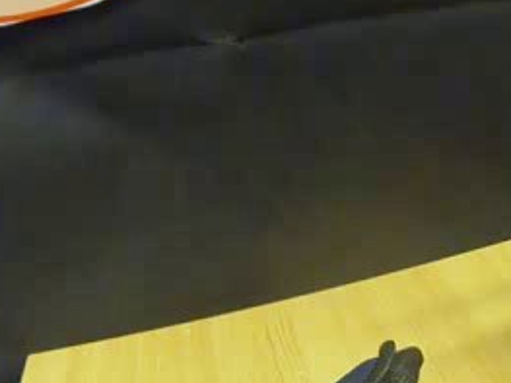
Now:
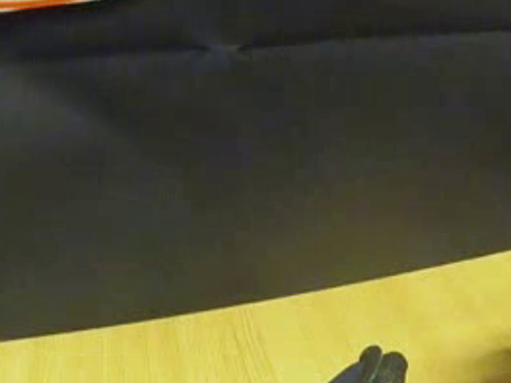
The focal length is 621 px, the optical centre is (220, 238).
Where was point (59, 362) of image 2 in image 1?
[95, 369]
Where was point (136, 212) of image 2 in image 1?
[157, 212]
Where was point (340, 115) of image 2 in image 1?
[347, 100]
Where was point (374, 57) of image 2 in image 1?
[371, 38]
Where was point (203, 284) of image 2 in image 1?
[232, 282]
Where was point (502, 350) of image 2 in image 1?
out of view
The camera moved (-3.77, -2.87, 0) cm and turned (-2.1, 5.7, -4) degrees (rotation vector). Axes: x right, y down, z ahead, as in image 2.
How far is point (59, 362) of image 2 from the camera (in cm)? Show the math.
Match in image 1: (95, 369)
Lens distortion: too large to triangulate
Depth ≈ 67.7 cm
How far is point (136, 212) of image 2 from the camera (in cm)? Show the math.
Match in image 1: (157, 212)
Lens distortion: small
Without the rotation = (157, 212) rotated by (2.1, -5.7, 4) degrees = (96, 182)
Shift in x = 96 - 136 = -40 px
Pixels from centre = 96 - 220 = -124 px
Depth = (focal length × move right - pixels from centre × move ahead) / shift = (621 × (-3.77) - (-124) × 0) / (-40) = (-2341.17 - 0) / (-40) = -2341.17 / (-40) = 58.5 cm
